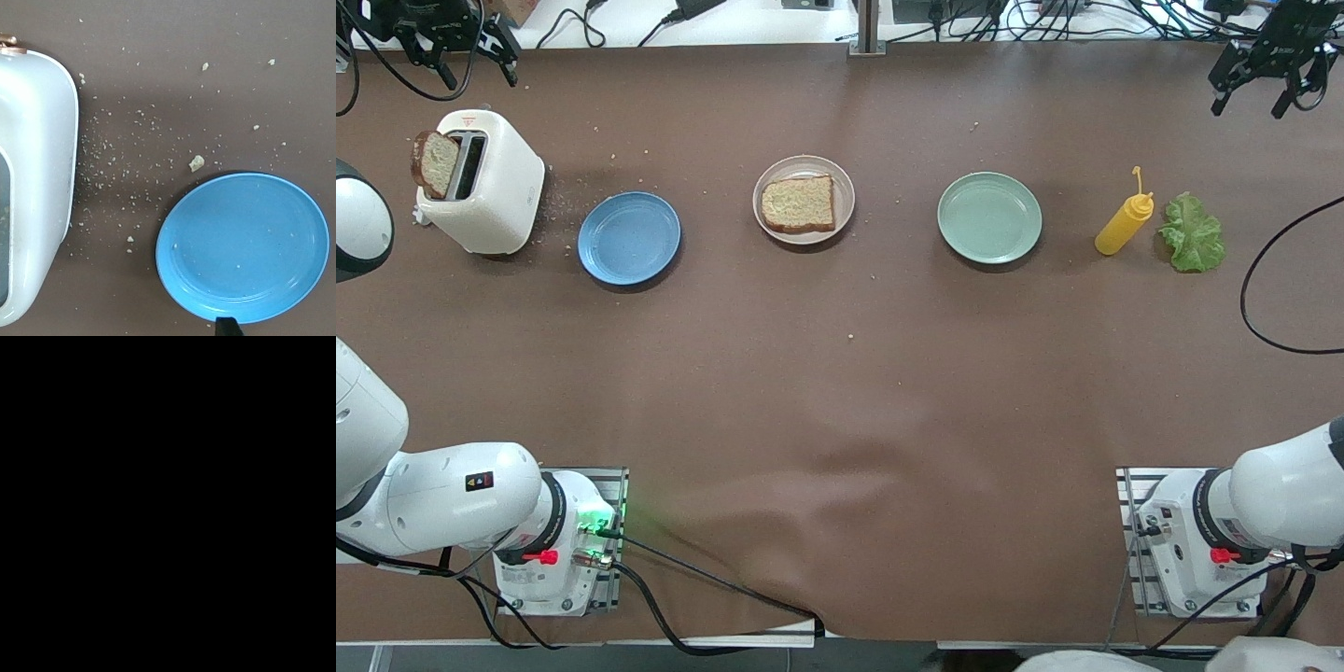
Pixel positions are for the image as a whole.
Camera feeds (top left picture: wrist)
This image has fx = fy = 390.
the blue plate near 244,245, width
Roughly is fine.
Approximately 20 centimeters
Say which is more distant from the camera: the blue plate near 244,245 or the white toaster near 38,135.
The blue plate
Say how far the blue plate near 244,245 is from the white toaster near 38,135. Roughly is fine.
Approximately 30 centimeters
